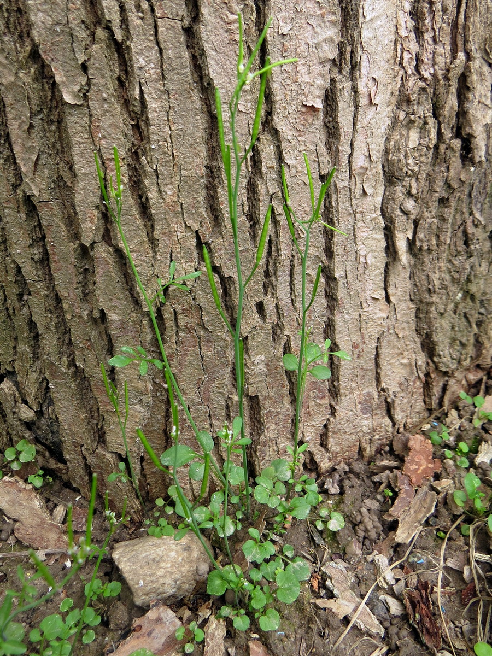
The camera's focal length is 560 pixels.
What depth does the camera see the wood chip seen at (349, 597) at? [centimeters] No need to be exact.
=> 27cm
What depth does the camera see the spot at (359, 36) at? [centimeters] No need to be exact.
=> 25cm
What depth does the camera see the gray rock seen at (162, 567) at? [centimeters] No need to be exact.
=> 26cm
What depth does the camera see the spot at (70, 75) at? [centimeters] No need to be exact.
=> 23cm
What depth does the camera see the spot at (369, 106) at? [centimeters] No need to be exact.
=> 26cm
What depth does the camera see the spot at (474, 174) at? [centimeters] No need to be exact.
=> 30cm
